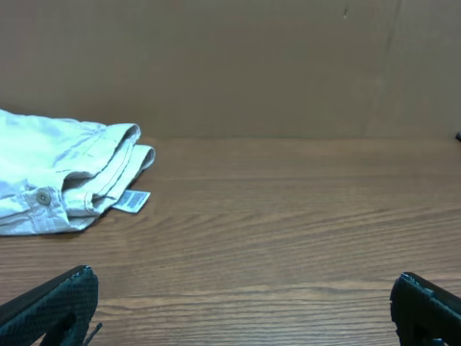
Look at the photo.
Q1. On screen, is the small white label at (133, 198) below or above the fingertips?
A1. In the image, the small white label at (133, 198) is above the fingertips.

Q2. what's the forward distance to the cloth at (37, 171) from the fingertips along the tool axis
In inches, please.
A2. About 10.9 in along the axis.

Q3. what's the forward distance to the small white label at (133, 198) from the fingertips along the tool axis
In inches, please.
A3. About 11.3 in along the axis.

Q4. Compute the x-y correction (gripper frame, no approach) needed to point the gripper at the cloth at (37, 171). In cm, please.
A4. To center the cloth at (37, 171) on the tool axis, the gripper moves 26.0 cm left and 9.4 cm down.

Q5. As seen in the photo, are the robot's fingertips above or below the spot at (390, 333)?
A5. The robot's fingertips appear above the spot at (390, 333) in the photo.

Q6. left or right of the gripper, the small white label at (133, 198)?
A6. Should be left.

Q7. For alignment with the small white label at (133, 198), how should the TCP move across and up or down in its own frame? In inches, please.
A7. It's 5.9 in left and 5.5 in down in the gripper's frame.

